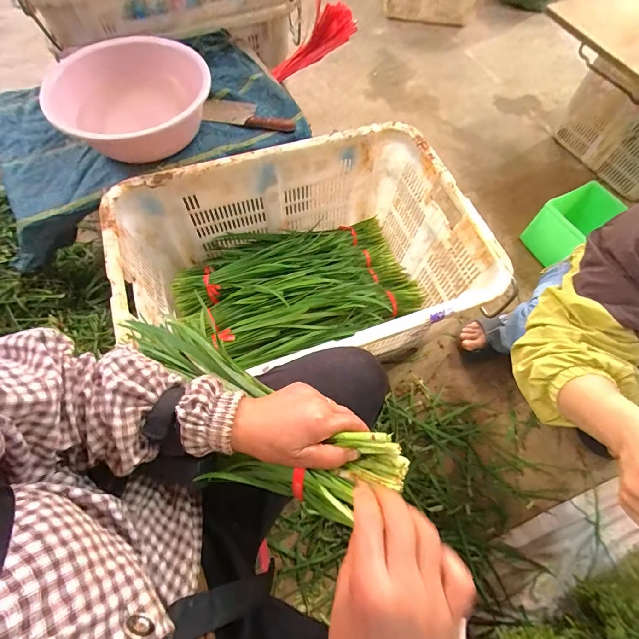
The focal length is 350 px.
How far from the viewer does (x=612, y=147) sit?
1121 mm

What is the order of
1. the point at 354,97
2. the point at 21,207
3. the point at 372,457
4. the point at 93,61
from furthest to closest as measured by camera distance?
the point at 354,97 > the point at 93,61 > the point at 21,207 > the point at 372,457

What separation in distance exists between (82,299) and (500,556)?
1.162 meters

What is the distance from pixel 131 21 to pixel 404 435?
1191mm

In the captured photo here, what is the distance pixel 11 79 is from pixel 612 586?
2226 mm

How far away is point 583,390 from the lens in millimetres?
401

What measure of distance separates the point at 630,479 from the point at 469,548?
581 mm

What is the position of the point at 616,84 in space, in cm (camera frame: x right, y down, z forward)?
(87.9, -69.6, 102.4)

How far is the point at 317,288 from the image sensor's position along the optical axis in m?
0.781

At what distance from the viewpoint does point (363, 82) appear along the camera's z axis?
1.420 metres

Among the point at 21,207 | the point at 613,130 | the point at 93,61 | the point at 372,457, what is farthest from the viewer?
the point at 613,130

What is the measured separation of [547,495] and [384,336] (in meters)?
0.606

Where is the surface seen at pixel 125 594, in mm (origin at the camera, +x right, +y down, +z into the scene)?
(-132, 187, 236)

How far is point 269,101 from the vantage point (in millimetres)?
886

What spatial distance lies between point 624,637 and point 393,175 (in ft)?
3.204

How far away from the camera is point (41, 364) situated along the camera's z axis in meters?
0.304

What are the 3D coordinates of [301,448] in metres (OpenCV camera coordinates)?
(-0.017, 0.119, 0.318)

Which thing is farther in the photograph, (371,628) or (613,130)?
(613,130)

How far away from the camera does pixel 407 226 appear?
900 mm

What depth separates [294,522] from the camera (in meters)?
0.753

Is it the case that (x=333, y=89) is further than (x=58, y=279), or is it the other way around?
(x=333, y=89)

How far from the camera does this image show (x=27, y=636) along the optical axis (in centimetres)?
17.9

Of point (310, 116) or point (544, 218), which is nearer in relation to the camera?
point (544, 218)
